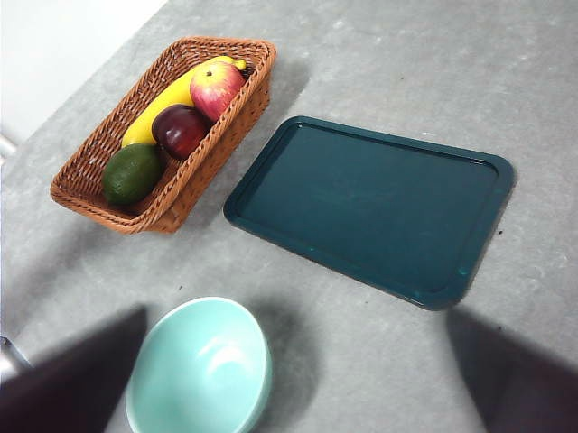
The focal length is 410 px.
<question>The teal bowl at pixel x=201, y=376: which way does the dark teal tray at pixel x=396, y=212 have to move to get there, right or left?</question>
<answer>left</answer>
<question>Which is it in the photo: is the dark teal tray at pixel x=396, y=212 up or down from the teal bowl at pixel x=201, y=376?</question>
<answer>up</answer>
